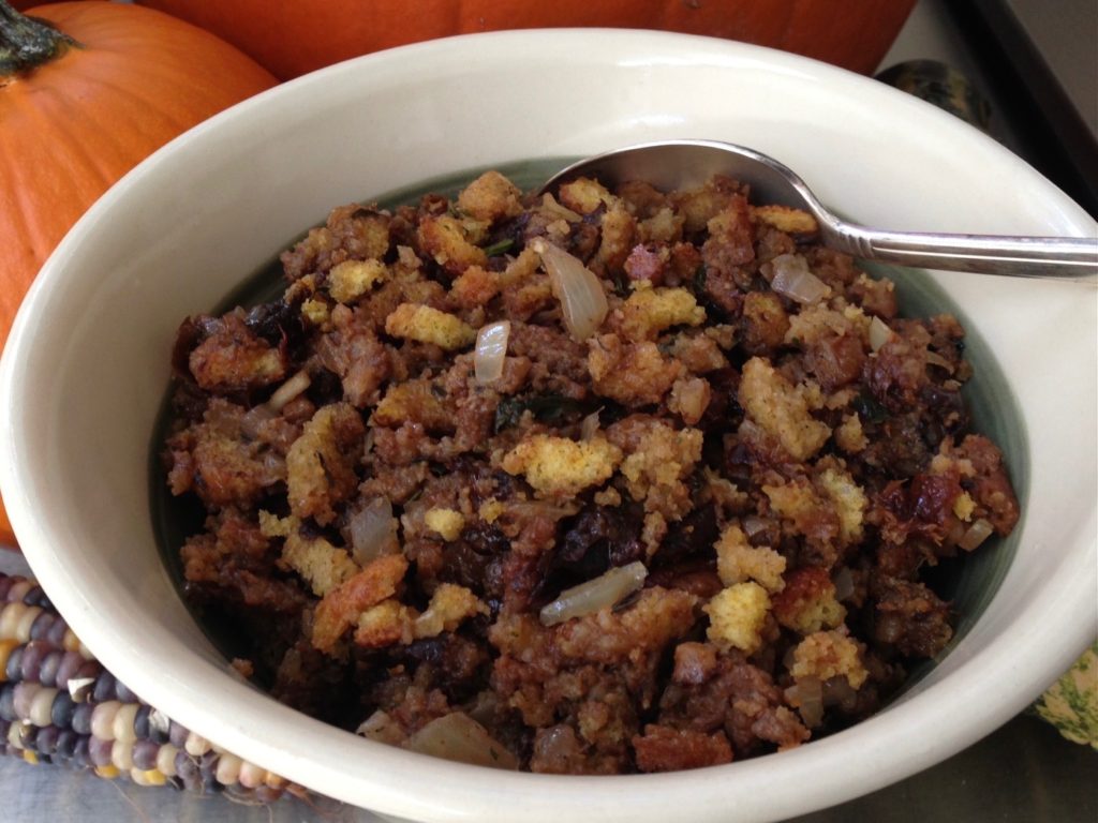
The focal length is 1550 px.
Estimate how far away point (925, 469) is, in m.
0.370
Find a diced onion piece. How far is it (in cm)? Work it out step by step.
Pixel: (461, 742)
Opposite edges: (416, 732), (517, 760)
Apparent size = sqrt((517 - 416)**2 + (760 - 732)**2) = 105 px
True size ~ 2.2 cm
Distance from the camera = focal length * true size / apparent size = 1550 * 2.2 / 105 = 32.5 cm
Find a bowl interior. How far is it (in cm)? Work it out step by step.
Pixel: (914, 302)
Opposite edges: (163, 407), (1025, 447)
Apparent size = sqrt((1025 - 163)**2 + (447 - 407)**2) = 863 px
True size ~ 20.8 cm
Distance from the camera = focal length * true size / apparent size = 1550 * 20.8 / 863 = 37.4 cm
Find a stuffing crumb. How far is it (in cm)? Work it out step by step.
Pixel: (562, 463)
Opposite edges: (502, 463), (621, 461)
Apparent size = sqrt((621 - 502)**2 + (463 - 461)**2) = 119 px
True size ~ 2.7 cm
Distance from the camera = focal length * true size / apparent size = 1550 * 2.7 / 119 = 35.2 cm
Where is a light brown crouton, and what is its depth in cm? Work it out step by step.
Pixel: (325, 462)
Opposite edges: (307, 517), (344, 403)
Apparent size = sqrt((344 - 307)**2 + (517 - 403)**2) = 120 px
True size ~ 2.8 cm
Distance from the camera = focal length * true size / apparent size = 1550 * 2.8 / 120 = 36.2 cm
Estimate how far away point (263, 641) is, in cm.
35.8
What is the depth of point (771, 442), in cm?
36.0
